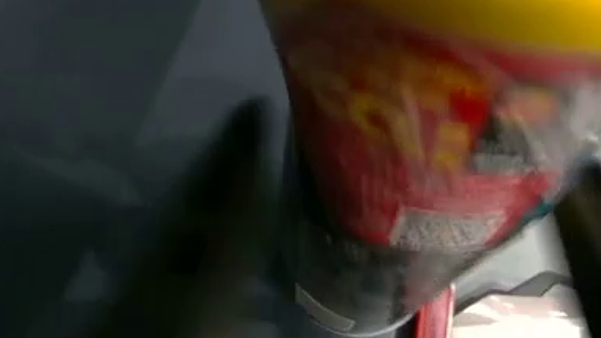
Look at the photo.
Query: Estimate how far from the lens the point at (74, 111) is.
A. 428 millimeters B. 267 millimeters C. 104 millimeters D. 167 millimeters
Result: B.
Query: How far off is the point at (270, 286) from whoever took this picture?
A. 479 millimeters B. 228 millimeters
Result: B.
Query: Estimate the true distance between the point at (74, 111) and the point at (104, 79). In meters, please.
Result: 0.022 meters
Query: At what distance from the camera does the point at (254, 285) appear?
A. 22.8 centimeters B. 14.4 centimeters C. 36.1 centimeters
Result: A.
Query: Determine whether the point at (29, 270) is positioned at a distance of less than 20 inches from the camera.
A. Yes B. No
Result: A.
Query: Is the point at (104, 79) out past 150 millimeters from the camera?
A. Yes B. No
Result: A.
